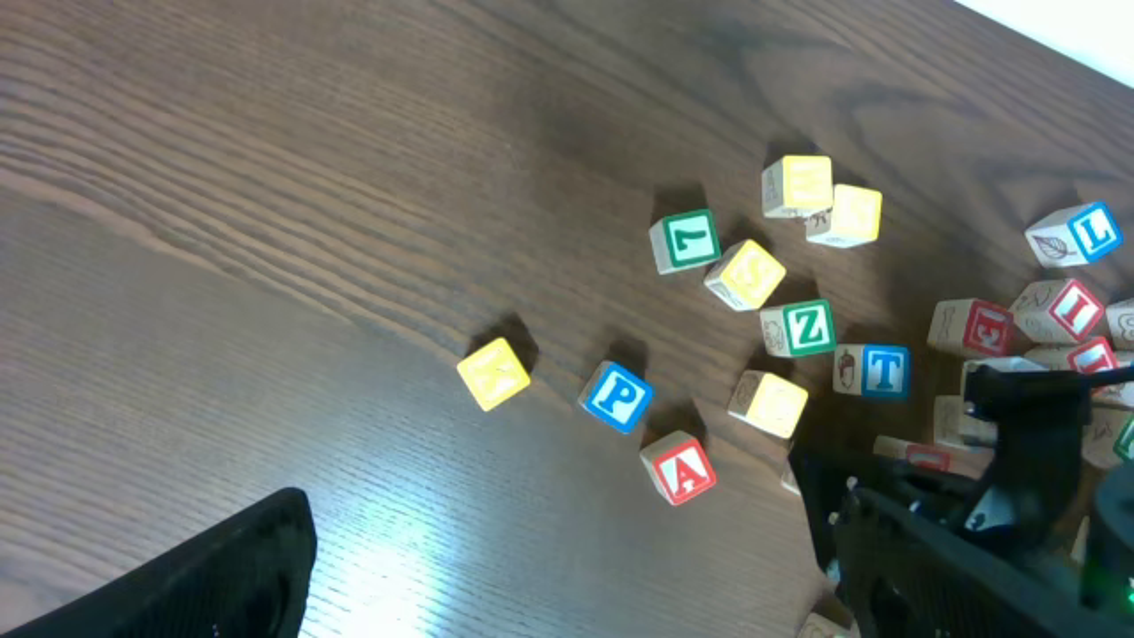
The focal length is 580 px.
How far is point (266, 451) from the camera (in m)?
0.331
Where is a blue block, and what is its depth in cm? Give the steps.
Position in the image: (621, 397)
Opposite edges: (594, 382), (642, 413)
Size in pixels = sqrt((642 - 594)^2 + (413 - 382)^2) = 57 px
True size: about 3.2 cm
Depth = focal length * true size / size in pixels = 580 * 3.2 / 57 = 32.6 cm
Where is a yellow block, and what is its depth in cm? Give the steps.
Position in the image: (493, 373)
Opposite edges: (470, 388), (517, 359)
Size in pixels = sqrt((517 - 470)^2 + (388 - 359)^2) = 55 px
True size: about 3.0 cm
Depth = focal length * true size / size in pixels = 580 * 3.0 / 55 = 31.6 cm
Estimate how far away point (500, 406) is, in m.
0.346
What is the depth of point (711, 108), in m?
0.367
